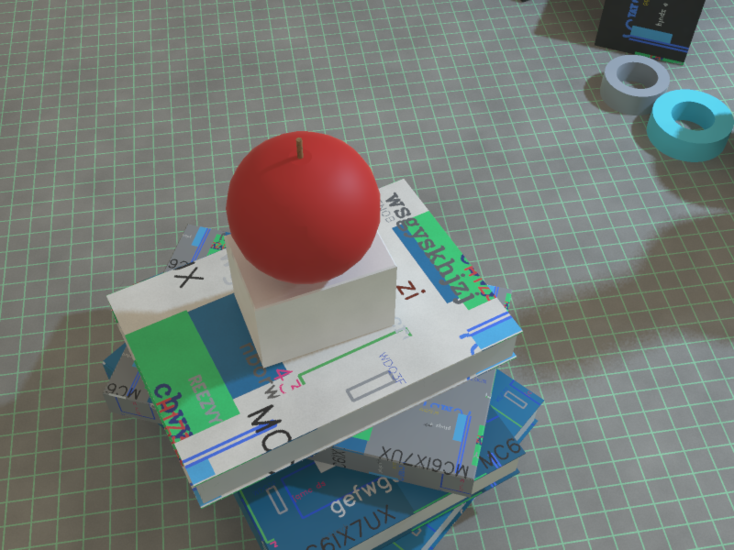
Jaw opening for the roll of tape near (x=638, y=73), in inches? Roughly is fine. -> 2
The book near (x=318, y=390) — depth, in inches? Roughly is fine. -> 18
